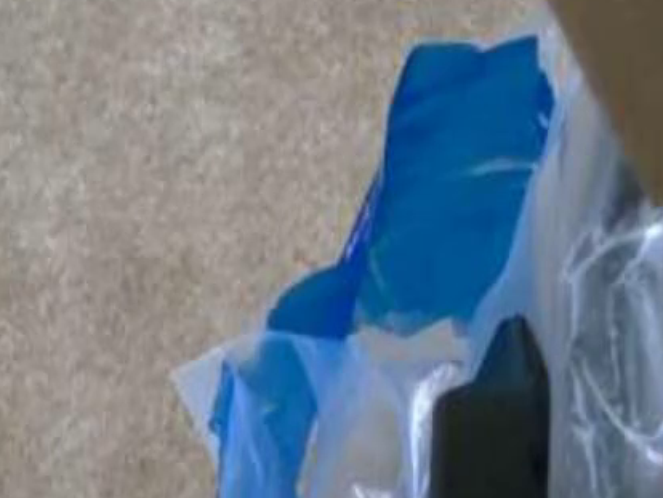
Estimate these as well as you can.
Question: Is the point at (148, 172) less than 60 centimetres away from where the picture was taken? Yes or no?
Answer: yes

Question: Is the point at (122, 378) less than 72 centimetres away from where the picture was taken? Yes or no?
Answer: yes

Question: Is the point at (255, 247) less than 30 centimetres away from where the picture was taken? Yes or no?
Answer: no

